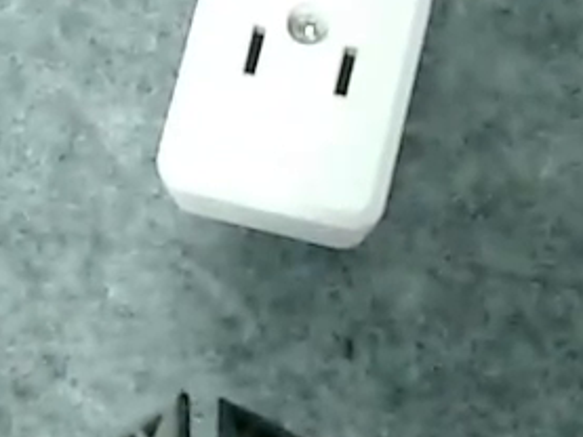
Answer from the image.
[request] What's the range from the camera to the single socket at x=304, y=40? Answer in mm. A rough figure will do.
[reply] 125 mm.
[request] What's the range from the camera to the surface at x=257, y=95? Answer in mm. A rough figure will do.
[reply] 122 mm.
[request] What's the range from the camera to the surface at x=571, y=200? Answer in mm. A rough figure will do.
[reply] 143 mm.
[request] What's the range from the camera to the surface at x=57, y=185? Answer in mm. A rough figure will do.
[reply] 146 mm.
